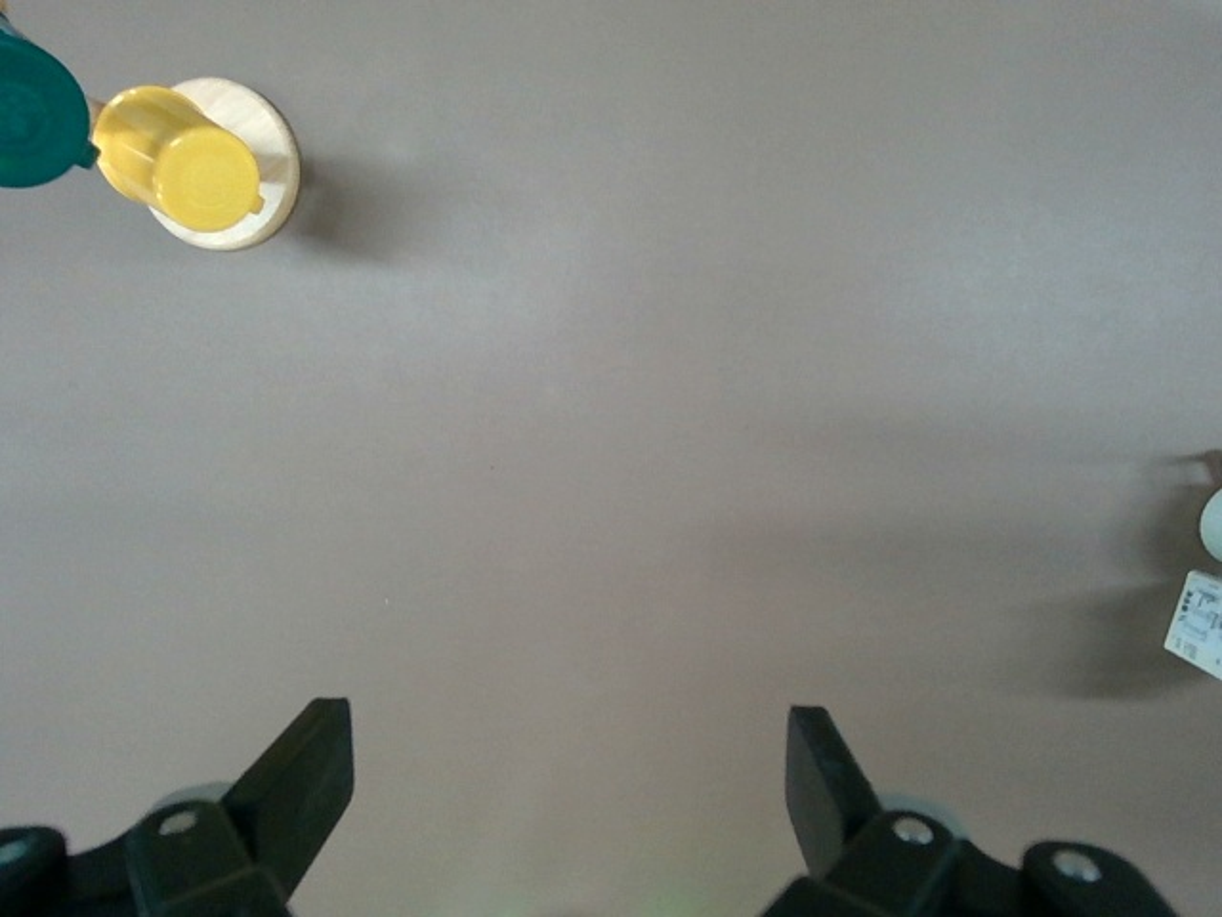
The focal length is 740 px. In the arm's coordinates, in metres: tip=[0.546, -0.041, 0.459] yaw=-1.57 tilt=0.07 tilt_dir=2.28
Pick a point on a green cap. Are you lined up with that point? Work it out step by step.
Green cap: pixel (44, 109)
Where the gripper would land: (634, 467)
Error right in the image ≈ -0.297 m
Error up in the image ≈ 0.224 m
Image right, in the arm's axes = (cos(yaw), sin(yaw)) = (cos(-1.57), sin(-1.57)) = (0.001, -1.000)
Image up, in the arm's axes = (-sin(yaw), cos(yaw)) = (1.000, 0.001)
Move = error right × image right + error up × image up = -0.297 × (0.001, -1.000) + 0.224 × (1.000, 0.001) = (0.224, 0.297) m
Goal = tip + move = (0.546, -0.041) + (0.224, 0.297) = (0.770, 0.256) m
Distance to move = √(0.224² + 0.297²) = 0.372 m
Lined up (within 0.02 m)? 0.372 ≥ 0.02, so no
